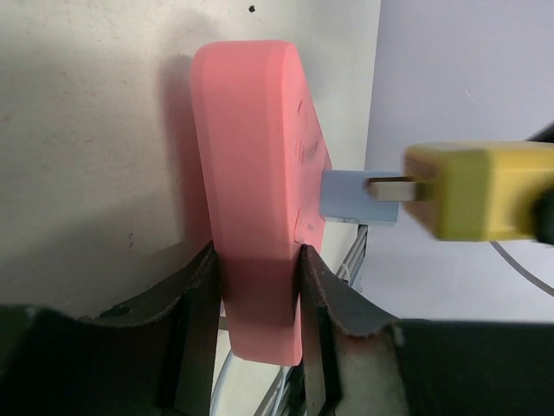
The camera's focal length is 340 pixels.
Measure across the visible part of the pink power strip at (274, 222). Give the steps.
Physical size: about 12.9 cm
Edges: (247, 42), (297, 364)
Apparent size = sqrt((297 - 247)^2 + (364 - 42)^2) = 326 px
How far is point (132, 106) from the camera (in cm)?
10.8
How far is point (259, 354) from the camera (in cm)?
14.7
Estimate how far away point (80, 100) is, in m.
0.092
